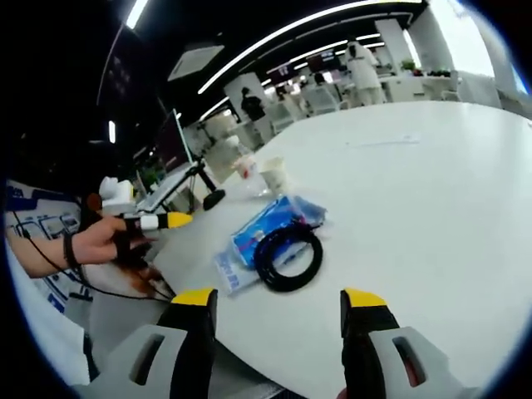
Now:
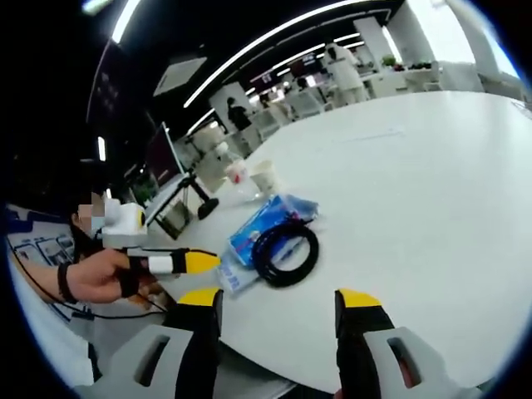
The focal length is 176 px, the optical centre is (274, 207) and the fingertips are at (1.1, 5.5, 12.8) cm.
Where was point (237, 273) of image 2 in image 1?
[237, 272]
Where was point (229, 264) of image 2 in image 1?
[230, 262]
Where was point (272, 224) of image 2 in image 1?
[277, 226]
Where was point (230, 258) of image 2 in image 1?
[232, 256]
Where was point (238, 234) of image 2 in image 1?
[242, 233]
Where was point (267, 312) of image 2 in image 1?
[266, 315]
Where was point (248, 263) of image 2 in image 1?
[250, 264]
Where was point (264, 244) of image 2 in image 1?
[268, 246]
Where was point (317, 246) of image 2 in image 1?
[321, 253]
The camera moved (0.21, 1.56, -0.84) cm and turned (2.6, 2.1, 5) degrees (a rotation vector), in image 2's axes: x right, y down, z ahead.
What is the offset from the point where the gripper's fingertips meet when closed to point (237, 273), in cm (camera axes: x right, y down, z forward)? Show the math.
Same point in image 1: (237, 272)
Lens distortion: small
Without the rotation = (237, 272) rotated by (-2.6, -2.1, -5) degrees = (236, 285)
Disparity in y = 285 - 273 = 12 px
Pixels from centre = 285 - 207 = 78 px
Depth = (focal length * move down - pixels from centre * move ahead) / disparity = (176 * 1.56 - 78 * (-0.84)) / 12 = (274.56 - (-65.52)) / 12 = 340.08 / 12 = 28.3 cm
Right of the camera ≈ -6.3 cm
Down from the camera ≈ 11.4 cm
From the fingertips = (right, down, depth) - fingertips = (-6.3, 11.4, 28.3) - (1.1, 5.5, 12.8) = (-7.4, 5.9, 15.5) cm
Between the fingers? no
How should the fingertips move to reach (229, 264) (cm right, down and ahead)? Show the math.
Same point in image 1: (230, 262)
Lens distortion: small
Without the rotation = (230, 262) rotated by (-2.6, -2.1, -5) degrees = (228, 275)
Disparity in y = 275 - 264 = 11 px
Pixels from centre = 275 - 207 = 68 px
Depth = (focal length * move down - pixels from centre * move ahead) / disparity = (176 * 1.56 - 68 * (-0.84)) / 11 = (274.56 - (-57.12)) / 11 = 331.68 / 11 = 30.2 cm
Right of the camera ≈ -8.2 cm
Down from the camera ≈ 10.4 cm
From the fingertips = (right, down, depth) - fingertips = (-8.2, 10.4, 30.2) - (1.1, 5.5, 12.8) = (-9.3, 4.9, 17.4) cm
Between the fingers? no
